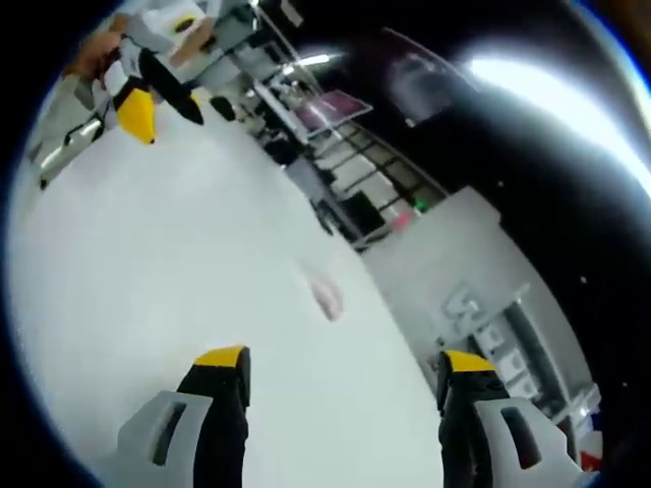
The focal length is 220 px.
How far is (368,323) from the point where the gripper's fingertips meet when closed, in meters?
0.470

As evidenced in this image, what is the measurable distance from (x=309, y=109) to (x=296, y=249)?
2.119 ft

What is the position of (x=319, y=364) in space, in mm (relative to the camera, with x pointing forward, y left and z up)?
(249, 26, -142)

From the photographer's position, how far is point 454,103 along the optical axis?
509mm

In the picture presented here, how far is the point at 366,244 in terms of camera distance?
9.800 ft

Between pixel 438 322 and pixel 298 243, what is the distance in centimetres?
254.9

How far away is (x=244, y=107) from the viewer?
355.7 centimetres

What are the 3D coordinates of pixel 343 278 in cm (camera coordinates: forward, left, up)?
(62.0, -0.9, -7.0)

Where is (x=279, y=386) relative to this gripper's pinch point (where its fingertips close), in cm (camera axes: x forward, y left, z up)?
(3.8, 6.7, -6.7)

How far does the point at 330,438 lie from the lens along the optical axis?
6.40 inches

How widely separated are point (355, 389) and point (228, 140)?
549 millimetres

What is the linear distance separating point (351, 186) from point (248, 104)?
3.033 m

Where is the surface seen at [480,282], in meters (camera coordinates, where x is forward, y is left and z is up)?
(2.368, -1.834, -0.371)

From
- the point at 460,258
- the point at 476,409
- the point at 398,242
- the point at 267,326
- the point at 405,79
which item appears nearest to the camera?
the point at 476,409

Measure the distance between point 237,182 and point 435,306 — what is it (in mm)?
2717

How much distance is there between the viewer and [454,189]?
3.350 metres

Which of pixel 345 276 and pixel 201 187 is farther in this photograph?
pixel 345 276

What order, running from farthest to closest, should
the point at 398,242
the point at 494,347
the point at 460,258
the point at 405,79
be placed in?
the point at 398,242 → the point at 460,258 → the point at 494,347 → the point at 405,79

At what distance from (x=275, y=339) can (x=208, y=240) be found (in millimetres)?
126

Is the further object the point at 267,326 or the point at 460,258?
the point at 460,258

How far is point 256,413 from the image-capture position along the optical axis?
0.123m

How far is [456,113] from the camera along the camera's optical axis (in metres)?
2.171

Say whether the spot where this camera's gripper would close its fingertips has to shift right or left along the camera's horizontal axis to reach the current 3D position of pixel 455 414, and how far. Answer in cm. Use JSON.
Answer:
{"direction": "right", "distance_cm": 3.2}

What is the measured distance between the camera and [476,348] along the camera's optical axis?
1970mm

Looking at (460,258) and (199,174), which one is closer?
(199,174)

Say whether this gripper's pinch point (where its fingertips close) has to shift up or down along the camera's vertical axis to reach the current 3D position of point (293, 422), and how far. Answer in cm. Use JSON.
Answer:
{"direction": "down", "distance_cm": 9.6}

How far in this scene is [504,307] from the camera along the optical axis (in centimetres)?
161.3
